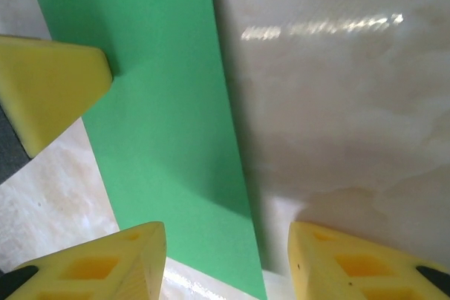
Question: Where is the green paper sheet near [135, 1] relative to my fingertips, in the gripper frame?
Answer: Left 3.1 cm, up 6.7 cm, forward 3.9 cm.

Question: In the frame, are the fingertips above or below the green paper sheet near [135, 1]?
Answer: Below.

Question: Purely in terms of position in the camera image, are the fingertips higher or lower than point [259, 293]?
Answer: Higher.

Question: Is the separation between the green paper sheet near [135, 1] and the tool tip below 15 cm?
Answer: Yes.

